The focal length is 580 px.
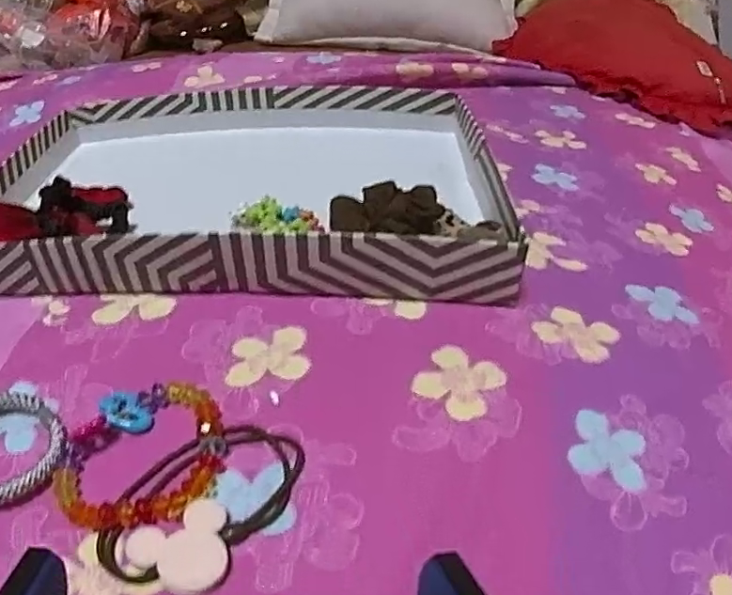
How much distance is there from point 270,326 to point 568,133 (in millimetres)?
369

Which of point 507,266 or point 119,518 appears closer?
point 119,518

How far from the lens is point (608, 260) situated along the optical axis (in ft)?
1.073

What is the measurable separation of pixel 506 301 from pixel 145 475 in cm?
18.6

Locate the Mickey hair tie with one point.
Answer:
(181,556)

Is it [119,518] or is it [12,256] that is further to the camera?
[12,256]

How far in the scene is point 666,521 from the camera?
0.621ft

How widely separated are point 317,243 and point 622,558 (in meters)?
0.182

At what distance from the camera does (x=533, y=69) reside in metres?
0.653

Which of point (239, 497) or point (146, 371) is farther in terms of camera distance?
point (146, 371)

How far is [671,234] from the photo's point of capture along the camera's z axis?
0.363 m

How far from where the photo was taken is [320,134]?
44.1cm

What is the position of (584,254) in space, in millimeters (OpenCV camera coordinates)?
(133, -30, 330)

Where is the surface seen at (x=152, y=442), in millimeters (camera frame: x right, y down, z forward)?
(-83, 56, 207)

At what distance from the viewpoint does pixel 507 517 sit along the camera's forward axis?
19.0 cm

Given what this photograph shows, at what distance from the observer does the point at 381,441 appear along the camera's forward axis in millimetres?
214

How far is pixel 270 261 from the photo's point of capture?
0.880 feet

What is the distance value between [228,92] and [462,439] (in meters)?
0.343
